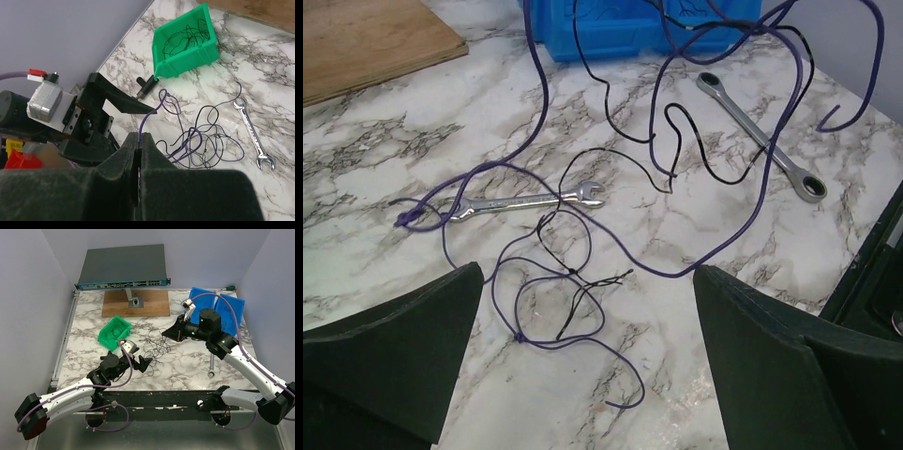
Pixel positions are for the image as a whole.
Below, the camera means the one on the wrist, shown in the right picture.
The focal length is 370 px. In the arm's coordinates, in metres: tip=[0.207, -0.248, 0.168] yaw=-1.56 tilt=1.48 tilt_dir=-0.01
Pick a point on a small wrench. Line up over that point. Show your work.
Small wrench: at (523, 202)
Spot straight below the gripper: (551, 369)
Offset right in the picture ≈ -0.037 m
Offset up in the picture ≈ 0.143 m
Picture right, in the arm's axes = (cos(yaw), sin(yaw)) = (cos(-1.56), sin(-1.56)) = (0.011, -1.000)
Picture up, in the arm's axes = (-sin(yaw), cos(yaw)) = (1.000, 0.011)
Move = offset right · picture right + offset up · picture up = -0.037 · (0.011, -1.000) + 0.143 · (1.000, 0.011) = (0.143, 0.039) m
New position = tip + move = (0.207, -0.248) + (0.143, 0.039) = (0.350, -0.209) m
Distance to move = √(0.143² + 0.039²) = 0.148 m
Already lined up (within 0.02 m)? 0.148 ≥ 0.02, so no
